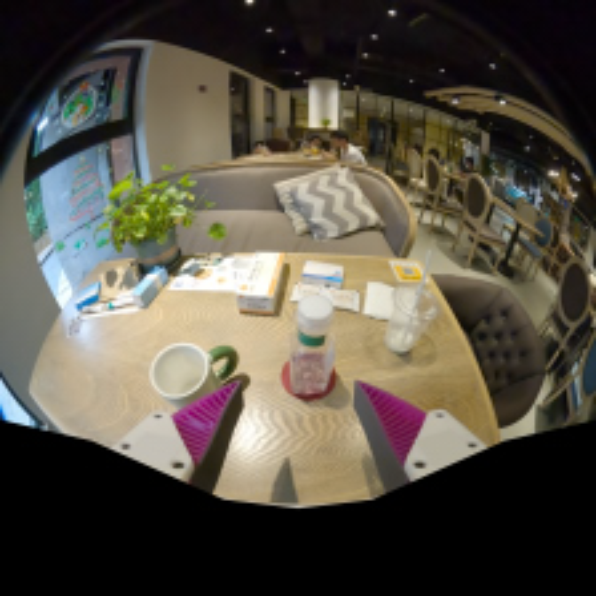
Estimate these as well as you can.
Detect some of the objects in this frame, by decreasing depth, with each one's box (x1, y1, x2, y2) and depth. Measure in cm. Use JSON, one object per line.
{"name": "gray sofa", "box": [178, 157, 418, 258], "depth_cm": 139.2}
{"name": "gray chevron pillow", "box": [290, 168, 383, 239], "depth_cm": 114.6}
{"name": "yellow card", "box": [388, 261, 423, 282], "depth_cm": 60.1}
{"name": "white cardboard box", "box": [301, 261, 343, 290], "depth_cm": 53.3}
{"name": "blue white small box", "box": [149, 266, 168, 290], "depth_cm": 51.0}
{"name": "white napkin", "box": [365, 282, 394, 319], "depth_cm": 50.2}
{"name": "blue white small box", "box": [130, 274, 160, 309], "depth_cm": 47.3}
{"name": "white cardboard box", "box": [237, 253, 285, 314], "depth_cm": 44.1}
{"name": "green potted plant", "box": [96, 173, 226, 269], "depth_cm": 43.6}
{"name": "clear plastic cup", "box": [386, 285, 439, 354], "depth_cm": 33.7}
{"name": "white mug", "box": [149, 343, 239, 410], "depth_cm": 30.0}
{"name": "clear plastic bottle", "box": [290, 295, 335, 396], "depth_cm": 26.3}

